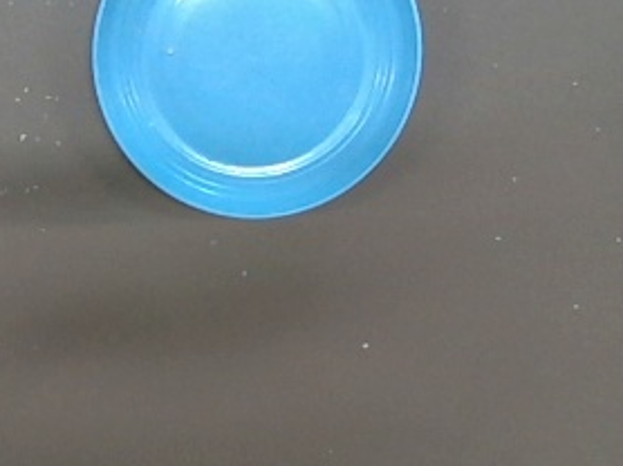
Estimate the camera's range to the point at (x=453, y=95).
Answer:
57.6 cm
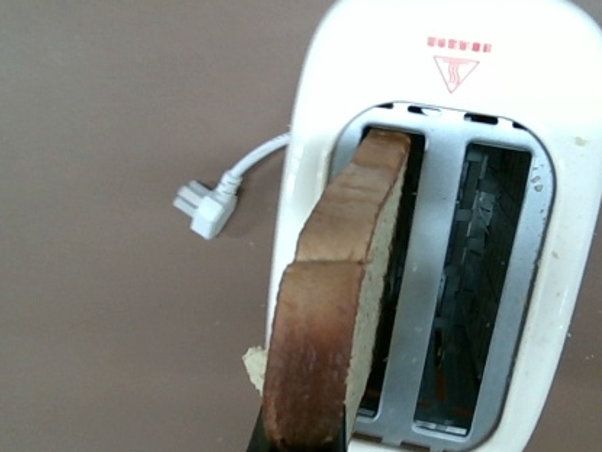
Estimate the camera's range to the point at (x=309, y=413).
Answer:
13.0 cm
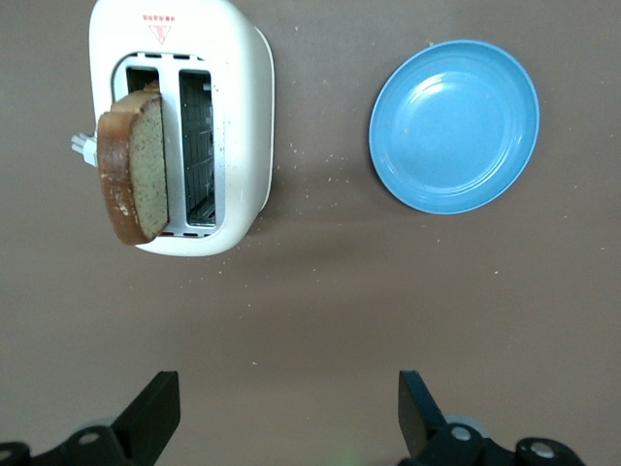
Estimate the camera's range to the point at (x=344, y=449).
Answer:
63.5 cm
